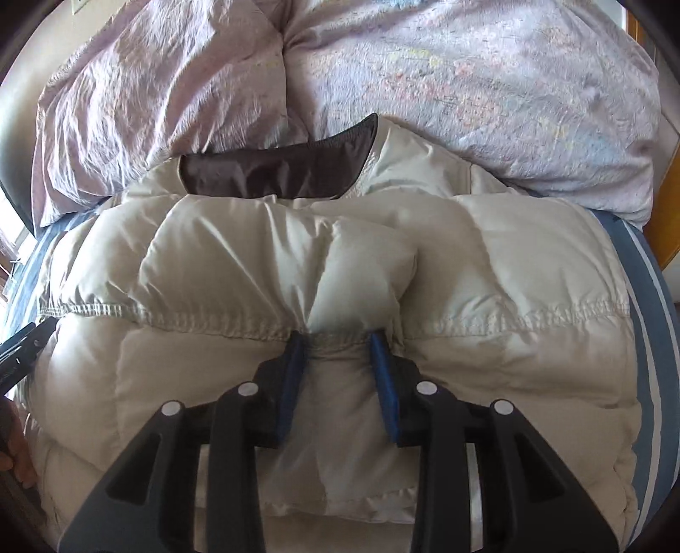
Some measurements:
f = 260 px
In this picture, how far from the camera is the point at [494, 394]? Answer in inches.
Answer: Looks like 3.7 inches.
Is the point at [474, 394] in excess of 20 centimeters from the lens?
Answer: No
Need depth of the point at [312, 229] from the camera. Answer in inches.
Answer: Depth: 4.5 inches.
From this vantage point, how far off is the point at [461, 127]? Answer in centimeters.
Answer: Depth: 18.5 centimeters.
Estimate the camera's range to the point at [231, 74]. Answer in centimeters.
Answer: Maybe 17.3 centimeters.
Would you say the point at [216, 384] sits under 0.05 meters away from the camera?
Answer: No
